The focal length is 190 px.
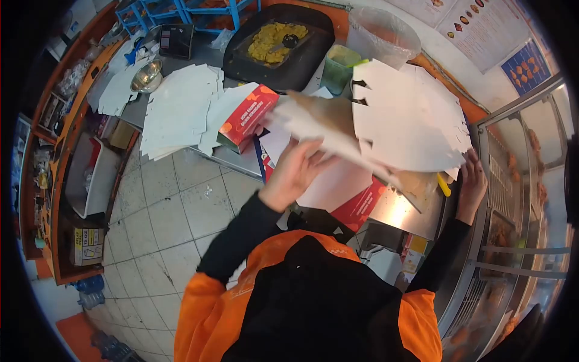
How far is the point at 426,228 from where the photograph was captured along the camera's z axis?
0.529m

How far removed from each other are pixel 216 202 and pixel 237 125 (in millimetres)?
1035

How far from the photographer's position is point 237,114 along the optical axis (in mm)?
404

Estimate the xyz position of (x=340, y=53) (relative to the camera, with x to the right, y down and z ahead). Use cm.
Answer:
(14.1, -40.5, 47.5)

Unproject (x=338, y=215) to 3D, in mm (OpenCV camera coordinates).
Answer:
(120, 96, 516)

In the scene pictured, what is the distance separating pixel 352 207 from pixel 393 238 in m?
0.945

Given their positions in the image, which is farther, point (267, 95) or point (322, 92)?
point (322, 92)

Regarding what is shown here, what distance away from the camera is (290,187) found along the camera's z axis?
276 millimetres

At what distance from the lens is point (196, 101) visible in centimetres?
52.2

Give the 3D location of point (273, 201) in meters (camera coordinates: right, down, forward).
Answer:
(-0.033, 0.029, 0.274)

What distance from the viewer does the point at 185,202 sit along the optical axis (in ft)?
4.095

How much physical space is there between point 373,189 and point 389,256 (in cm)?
77.0

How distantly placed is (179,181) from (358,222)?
135.4 cm

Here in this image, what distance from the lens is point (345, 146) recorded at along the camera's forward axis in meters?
0.334

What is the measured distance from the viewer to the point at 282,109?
16.47 inches

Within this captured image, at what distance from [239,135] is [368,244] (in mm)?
1127

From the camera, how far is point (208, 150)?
0.494 meters

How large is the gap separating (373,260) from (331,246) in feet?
2.890

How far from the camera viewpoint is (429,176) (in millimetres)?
508
